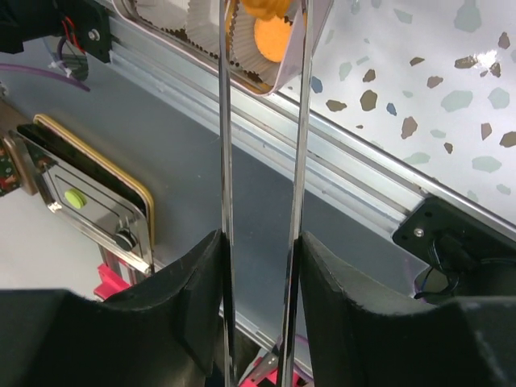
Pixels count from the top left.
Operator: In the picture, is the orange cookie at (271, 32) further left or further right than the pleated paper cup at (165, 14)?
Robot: right
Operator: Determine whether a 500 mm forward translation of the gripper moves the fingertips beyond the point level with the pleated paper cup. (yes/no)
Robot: yes
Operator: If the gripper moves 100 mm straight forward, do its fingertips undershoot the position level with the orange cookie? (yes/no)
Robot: yes
